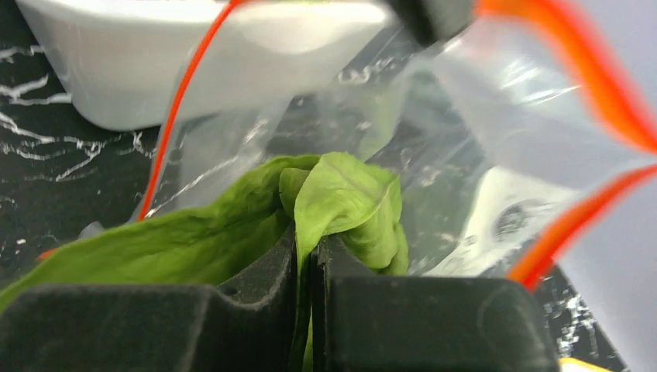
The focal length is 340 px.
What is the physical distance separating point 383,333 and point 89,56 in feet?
0.741

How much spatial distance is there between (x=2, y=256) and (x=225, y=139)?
6.57 inches

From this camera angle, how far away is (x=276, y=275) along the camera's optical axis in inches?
3.44

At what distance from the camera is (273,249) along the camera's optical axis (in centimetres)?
11.0

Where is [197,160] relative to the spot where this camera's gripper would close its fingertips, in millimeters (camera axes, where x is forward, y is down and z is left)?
(136, -42, 104)

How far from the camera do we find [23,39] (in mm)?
261

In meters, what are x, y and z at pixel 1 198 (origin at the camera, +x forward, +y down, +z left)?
(0.213, 0.006, 0.210)

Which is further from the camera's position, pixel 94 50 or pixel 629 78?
pixel 629 78

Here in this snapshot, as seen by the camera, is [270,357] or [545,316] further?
[270,357]

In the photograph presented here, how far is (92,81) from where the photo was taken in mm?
207

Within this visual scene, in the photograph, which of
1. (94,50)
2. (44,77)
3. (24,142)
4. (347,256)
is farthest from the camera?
(44,77)

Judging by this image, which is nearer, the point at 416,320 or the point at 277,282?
the point at 416,320

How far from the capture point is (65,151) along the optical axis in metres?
0.243

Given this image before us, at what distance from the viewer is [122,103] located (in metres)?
0.231

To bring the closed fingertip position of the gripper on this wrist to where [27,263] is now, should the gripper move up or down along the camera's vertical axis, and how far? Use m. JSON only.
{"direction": "down", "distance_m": 0.029}

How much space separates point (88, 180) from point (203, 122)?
3.83 inches

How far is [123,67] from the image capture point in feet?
0.650

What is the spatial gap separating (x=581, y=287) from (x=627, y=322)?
7.6 centimetres

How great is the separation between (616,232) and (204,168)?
57.6cm

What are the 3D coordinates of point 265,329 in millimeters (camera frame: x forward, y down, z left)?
(63, 26, 12)

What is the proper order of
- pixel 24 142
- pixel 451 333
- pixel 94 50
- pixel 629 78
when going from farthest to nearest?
pixel 629 78 → pixel 24 142 → pixel 94 50 → pixel 451 333

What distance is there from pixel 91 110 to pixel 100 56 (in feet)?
0.215

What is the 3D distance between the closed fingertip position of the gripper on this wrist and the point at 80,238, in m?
0.176

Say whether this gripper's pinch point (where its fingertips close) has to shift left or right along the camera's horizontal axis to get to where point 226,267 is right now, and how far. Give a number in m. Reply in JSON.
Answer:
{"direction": "left", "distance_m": 0.036}

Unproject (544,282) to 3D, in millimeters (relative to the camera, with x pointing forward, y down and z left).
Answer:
(498, 139, -322)

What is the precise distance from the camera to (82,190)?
238mm

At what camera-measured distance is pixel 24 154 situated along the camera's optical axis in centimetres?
22.9
